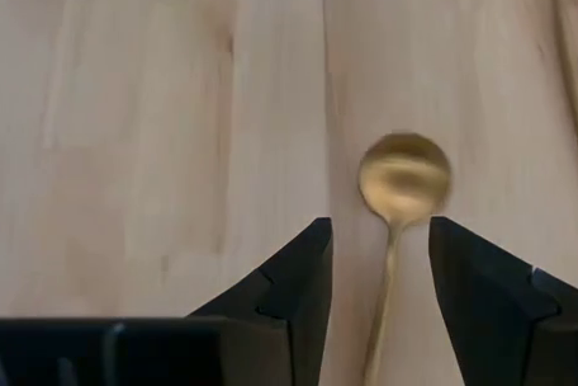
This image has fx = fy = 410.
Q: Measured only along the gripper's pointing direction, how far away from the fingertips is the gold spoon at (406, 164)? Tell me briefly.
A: 6.4 cm more.
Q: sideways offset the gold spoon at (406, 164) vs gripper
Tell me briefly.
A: It's 1.3 cm right.
